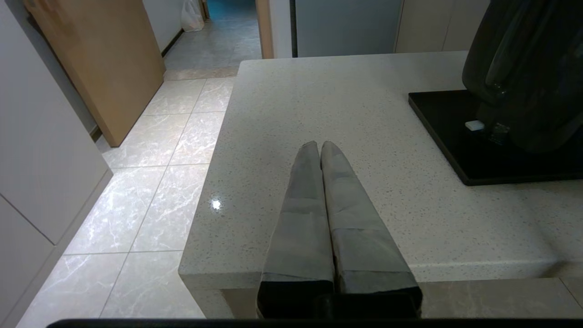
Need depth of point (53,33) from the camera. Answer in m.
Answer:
1.5 meters
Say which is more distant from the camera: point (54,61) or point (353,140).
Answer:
Point (54,61)
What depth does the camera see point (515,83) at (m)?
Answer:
0.4 meters
